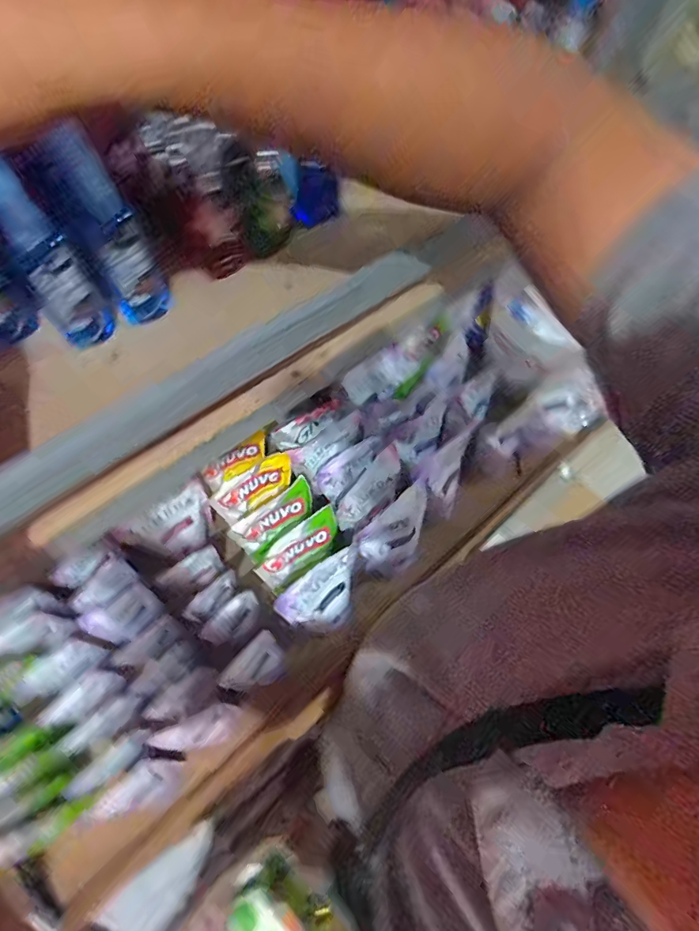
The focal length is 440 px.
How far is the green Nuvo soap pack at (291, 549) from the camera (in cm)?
64.0
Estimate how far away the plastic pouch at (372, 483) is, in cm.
68.6
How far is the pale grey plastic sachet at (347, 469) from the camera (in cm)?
69.3
